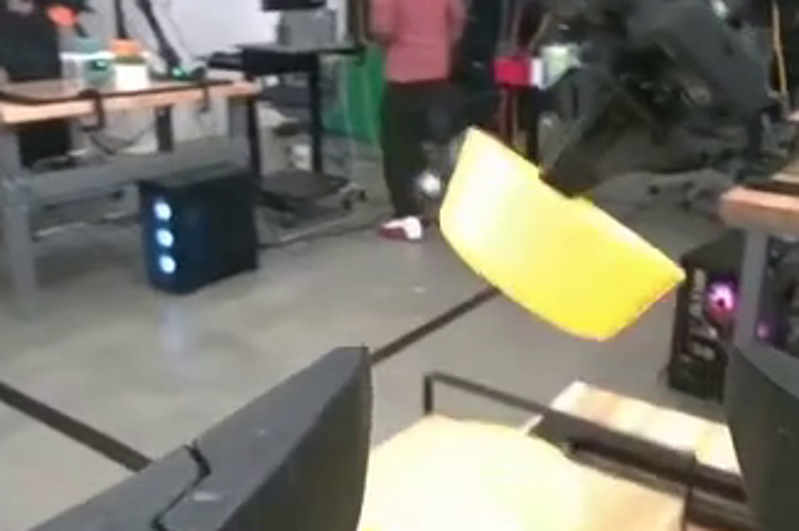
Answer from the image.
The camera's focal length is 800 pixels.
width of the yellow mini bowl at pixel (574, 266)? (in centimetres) Approx. 5.2 cm.
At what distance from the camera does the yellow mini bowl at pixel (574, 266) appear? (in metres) Approx. 0.351 m.
